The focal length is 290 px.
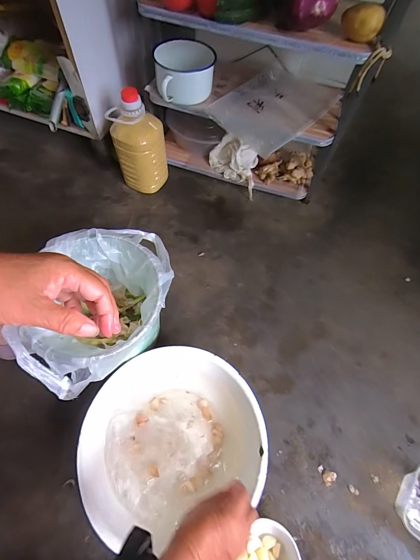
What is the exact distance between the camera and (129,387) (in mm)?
553

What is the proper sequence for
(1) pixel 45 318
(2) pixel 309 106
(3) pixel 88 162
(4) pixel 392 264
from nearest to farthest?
1. (1) pixel 45 318
2. (2) pixel 309 106
3. (4) pixel 392 264
4. (3) pixel 88 162

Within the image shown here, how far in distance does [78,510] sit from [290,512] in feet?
1.20

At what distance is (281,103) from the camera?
0.67 metres

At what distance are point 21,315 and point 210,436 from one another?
0.43m

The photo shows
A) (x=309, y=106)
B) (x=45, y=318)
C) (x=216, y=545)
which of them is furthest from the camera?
(x=309, y=106)

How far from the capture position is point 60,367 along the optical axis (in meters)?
0.43

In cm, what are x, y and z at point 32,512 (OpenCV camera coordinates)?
(-30.2, 39.3, 50.6)

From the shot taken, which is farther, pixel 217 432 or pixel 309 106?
pixel 309 106

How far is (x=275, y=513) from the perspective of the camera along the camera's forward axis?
52.0 cm

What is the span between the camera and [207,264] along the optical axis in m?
0.73

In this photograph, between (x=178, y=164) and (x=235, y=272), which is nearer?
(x=235, y=272)

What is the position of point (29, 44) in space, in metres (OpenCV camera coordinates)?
(-0.474, -0.616, 0.712)

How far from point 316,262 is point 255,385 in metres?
0.34

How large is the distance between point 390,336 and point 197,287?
460 mm

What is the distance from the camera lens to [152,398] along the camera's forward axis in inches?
22.80

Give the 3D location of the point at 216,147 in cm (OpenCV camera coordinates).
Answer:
(1.7, -37.1, 77.7)

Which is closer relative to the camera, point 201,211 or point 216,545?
point 216,545

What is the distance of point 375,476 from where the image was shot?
21.84 inches

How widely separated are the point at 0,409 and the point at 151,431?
30.0cm

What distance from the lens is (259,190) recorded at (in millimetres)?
808

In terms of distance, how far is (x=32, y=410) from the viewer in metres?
0.57

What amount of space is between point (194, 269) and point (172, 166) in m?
0.34
